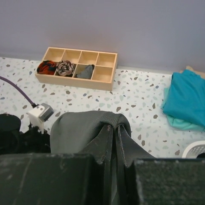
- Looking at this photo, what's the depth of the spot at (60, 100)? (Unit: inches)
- Its depth is about 26.7 inches.
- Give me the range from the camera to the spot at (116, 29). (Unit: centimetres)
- Depth: 61.9 centimetres.
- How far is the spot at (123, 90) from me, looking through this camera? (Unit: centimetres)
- It's about 67.8 centimetres away.
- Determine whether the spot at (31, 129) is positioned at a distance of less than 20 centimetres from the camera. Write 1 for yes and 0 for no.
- 0
